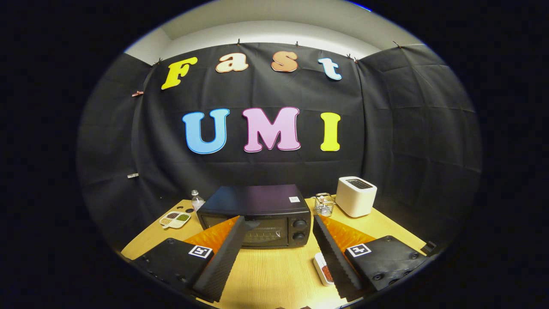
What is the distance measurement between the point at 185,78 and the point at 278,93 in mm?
715

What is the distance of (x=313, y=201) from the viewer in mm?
748

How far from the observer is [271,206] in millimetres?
380

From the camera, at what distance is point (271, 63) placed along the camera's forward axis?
2.579 ft

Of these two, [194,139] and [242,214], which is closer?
[242,214]

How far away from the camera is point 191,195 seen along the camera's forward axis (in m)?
0.787

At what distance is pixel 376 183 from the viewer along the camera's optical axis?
961 mm

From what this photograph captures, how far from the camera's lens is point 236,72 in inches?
29.51

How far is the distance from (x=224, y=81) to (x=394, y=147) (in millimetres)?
1348

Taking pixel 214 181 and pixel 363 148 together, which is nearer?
pixel 214 181

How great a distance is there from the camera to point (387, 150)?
0.867 m

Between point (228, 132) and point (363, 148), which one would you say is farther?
point (363, 148)

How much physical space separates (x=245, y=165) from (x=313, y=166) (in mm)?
444

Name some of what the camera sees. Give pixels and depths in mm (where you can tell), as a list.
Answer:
- clear glass holder (324, 204)
- wooden table (274, 274)
- small bottle (197, 200): 469 mm
- white pop-up toaster (356, 196): 499 mm
- black toaster oven (257, 212): 345 mm

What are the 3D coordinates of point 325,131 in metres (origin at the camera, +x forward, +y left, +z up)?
(0.924, -0.326, 0.225)

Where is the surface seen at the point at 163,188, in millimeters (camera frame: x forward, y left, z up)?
(691, 778, -217)

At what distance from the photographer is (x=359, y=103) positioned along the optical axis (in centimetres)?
95.4

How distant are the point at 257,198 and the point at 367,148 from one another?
996 millimetres
